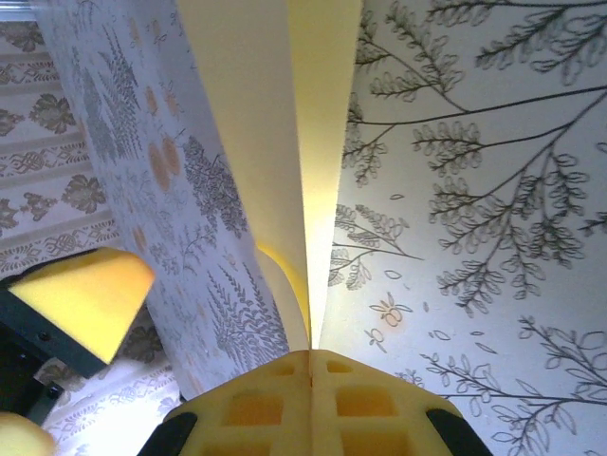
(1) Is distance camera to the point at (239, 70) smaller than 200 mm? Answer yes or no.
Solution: yes
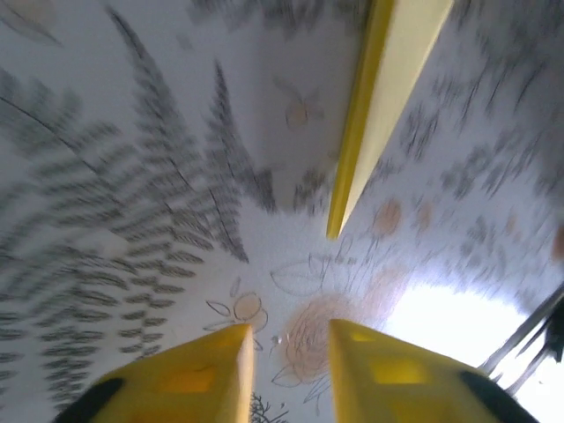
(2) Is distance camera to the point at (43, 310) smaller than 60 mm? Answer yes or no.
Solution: no
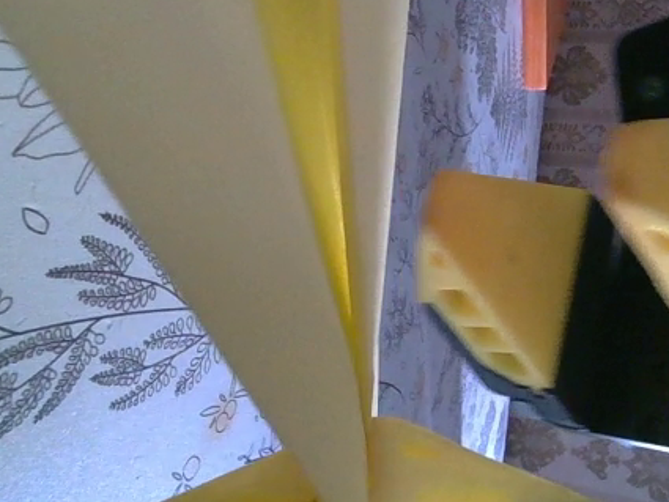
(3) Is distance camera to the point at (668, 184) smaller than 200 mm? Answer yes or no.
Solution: yes
